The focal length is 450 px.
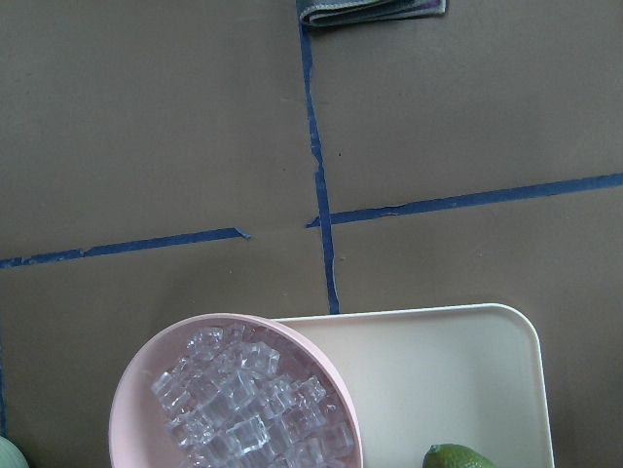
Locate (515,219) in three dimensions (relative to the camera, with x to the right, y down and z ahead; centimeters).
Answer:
(17.0, -1.1, 37.7)

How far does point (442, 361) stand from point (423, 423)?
5.7 cm

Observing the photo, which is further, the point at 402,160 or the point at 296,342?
the point at 402,160

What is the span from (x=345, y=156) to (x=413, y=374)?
8.02 inches

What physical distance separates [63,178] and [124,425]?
279 millimetres

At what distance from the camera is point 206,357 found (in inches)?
14.87

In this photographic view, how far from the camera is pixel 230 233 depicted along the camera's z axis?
1.456 ft

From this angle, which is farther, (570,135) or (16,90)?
(16,90)

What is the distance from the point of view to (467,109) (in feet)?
1.273

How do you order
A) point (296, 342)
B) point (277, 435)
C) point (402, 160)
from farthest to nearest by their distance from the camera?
1. point (402, 160)
2. point (277, 435)
3. point (296, 342)

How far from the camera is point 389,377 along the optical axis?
0.397 metres

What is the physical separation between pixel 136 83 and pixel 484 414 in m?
0.462

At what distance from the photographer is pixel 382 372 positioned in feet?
1.310

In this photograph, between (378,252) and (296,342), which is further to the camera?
(378,252)

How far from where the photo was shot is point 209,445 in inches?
14.91

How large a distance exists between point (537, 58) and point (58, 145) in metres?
0.487

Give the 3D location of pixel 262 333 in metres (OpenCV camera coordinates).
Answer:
(-0.041, 0.082, 0.365)

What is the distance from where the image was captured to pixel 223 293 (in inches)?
17.52

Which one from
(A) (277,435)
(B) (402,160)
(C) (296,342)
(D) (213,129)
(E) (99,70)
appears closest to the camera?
(C) (296,342)

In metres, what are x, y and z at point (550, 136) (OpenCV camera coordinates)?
(0.196, -0.080, 0.371)

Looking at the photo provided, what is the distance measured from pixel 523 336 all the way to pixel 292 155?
25.6 centimetres

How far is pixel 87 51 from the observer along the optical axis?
1.609ft

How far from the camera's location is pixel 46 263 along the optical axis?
1.642 feet
